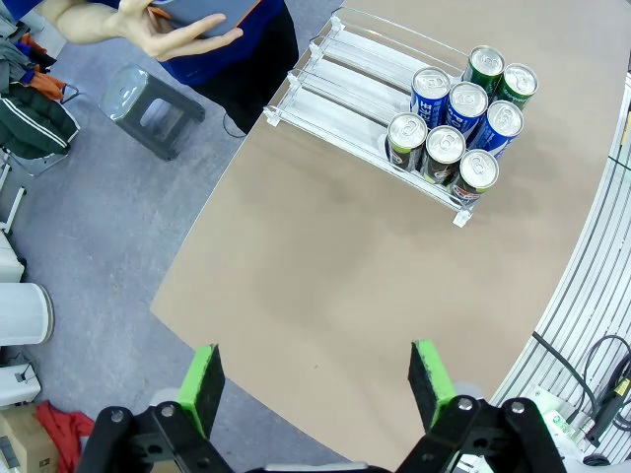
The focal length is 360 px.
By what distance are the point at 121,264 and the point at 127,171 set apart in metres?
0.499

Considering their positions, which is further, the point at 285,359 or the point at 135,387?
the point at 135,387

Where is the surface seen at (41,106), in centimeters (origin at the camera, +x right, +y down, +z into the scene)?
(-152.0, -73.0, 143.6)

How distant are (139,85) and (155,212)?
641mm

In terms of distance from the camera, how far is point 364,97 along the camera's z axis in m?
0.571

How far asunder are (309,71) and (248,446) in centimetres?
150.8

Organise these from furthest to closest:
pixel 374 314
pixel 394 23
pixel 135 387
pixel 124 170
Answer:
pixel 124 170, pixel 135 387, pixel 394 23, pixel 374 314

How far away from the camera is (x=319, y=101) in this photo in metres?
0.586

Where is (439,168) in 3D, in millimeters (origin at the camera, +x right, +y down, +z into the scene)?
(166, -94, 453)

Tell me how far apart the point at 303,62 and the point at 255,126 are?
0.149 metres

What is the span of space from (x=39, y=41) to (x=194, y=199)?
230.6 cm

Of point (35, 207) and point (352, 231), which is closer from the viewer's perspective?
point (352, 231)

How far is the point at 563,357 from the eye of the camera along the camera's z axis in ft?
1.757

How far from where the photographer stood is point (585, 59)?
1.618ft

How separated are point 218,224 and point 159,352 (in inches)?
49.49

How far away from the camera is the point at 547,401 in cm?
56.4

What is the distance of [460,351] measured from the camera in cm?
50.5

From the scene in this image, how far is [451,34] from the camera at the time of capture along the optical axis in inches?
21.82

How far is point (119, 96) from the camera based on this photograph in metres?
1.276

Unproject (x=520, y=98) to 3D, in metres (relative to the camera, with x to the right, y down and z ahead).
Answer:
(0.275, -0.190, 0.397)

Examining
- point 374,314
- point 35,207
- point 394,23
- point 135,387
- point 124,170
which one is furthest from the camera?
point 35,207

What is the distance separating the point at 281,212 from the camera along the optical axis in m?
0.585

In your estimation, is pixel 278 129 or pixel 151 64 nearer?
pixel 278 129
